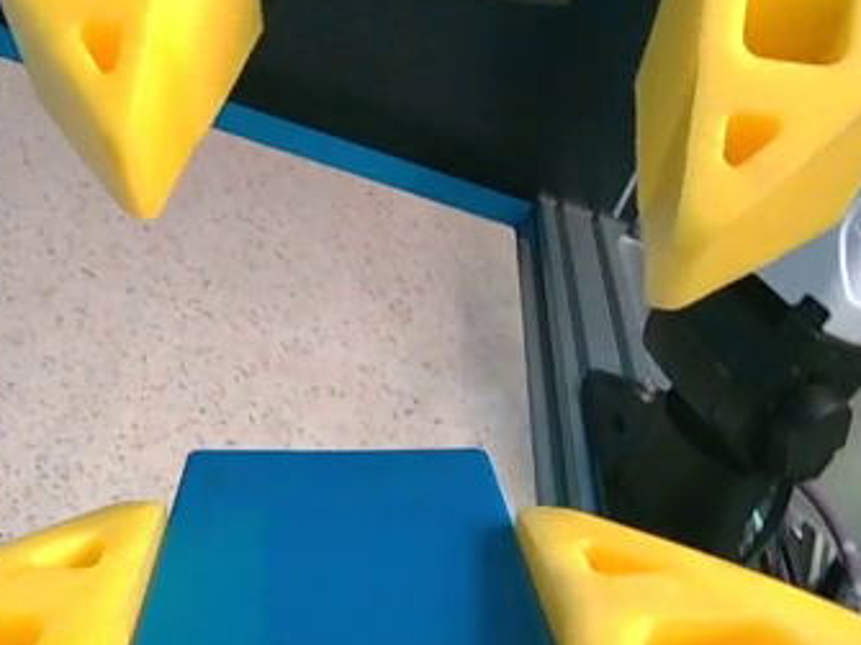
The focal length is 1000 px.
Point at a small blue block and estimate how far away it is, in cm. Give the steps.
Location: (345, 615)
Endpoints: (137, 632), (548, 632)
Apparent size = 548 - 137 = 411 px
Real size: about 3.1 cm
Depth = focal length * real size / apparent size = 1000 * 3.1 / 411 = 7.5 cm
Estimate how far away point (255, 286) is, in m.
0.57
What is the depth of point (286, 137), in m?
0.74
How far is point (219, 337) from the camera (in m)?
0.52
